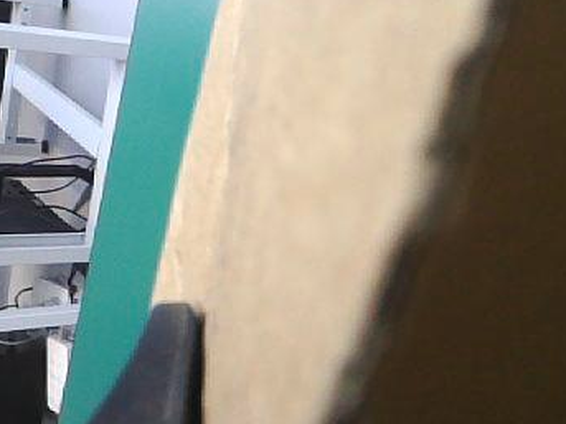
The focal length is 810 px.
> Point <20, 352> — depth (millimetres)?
2997 millimetres.
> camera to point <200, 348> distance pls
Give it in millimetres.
103 millimetres.
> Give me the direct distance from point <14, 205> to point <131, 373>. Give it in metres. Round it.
3.41 metres.
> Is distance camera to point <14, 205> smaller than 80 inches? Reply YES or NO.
NO.
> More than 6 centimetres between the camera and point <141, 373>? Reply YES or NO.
YES.
